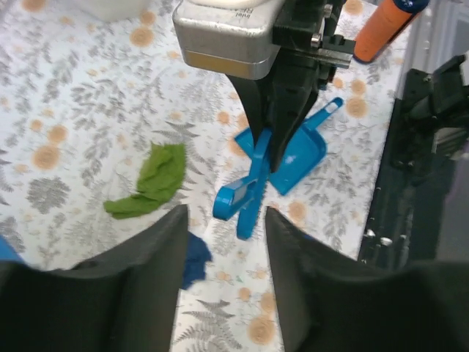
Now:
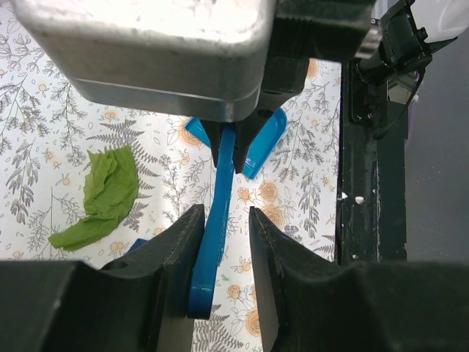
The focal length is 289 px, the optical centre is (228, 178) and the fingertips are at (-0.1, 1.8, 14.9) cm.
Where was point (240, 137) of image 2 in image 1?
[275, 136]
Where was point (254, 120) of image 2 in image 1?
[285, 119]
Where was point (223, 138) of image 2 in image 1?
[261, 137]
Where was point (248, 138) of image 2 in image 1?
[281, 138]
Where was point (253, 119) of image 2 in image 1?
[284, 118]
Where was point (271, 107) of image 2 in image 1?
[295, 109]
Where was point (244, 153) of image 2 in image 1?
[277, 153]
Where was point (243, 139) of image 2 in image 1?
[277, 138]
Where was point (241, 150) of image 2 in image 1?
[275, 149]
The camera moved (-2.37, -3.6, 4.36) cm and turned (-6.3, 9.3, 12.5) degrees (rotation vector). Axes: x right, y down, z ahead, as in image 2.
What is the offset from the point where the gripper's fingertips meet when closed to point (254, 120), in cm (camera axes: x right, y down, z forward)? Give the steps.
Match in image 1: (285, 119)
Lens distortion: small
Without the rotation = (285, 119) rotated by (6.3, -9.3, -12.5) degrees = (221, 80)
Disparity in y = 80 - 120 = -40 px
Pixels from centre = 80 - 178 = -98 px
Depth = (focal length * move down - pixels from centre * move ahead) / disparity = (289 * (-3.6) - (-98) * 4.36) / (-40) = (-1040.4 - (-427.28)) / (-40) = -613.12 / (-40) = 15.3 cm
Right of the camera = (x - centre x) * depth / focal length = (254 - 228) * 15.3 / 289 = 1.4 cm
Down from the camera = (y - centre y) * depth / focal length = (120 - 178) * 15.3 / 289 = -3.1 cm
From the fingertips = (right, down, depth) - fingertips = (1.4, -3.1, 15.3) - (-0.1, 1.8, 14.9) = (1.5, -4.9, 0.4) cm
Between the fingers? no
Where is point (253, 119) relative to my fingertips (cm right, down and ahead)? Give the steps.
Match in image 1: (284, 118)
Lens distortion: small
Without the rotation = (284, 118) rotated by (6.3, -9.3, -12.5) degrees = (220, 79)
Disparity in y = 79 - 119 = -40 px
Pixels from centre = 79 - 178 = -99 px
Depth = (focal length * move down - pixels from centre * move ahead) / disparity = (289 * (-3.6) - (-99) * 4.36) / (-40) = (-1040.4 - (-431.64)) / (-40) = -608.76 / (-40) = 15.2 cm
Right of the camera = (x - centre x) * depth / focal length = (253 - 228) * 15.2 / 289 = 1.3 cm
Down from the camera = (y - centre y) * depth / focal length = (119 - 178) * 15.2 / 289 = -3.1 cm
From the fingertips = (right, down, depth) - fingertips = (1.3, -3.1, 15.2) - (-0.1, 1.8, 14.9) = (1.4, -4.9, 0.3) cm
Between the fingers? no
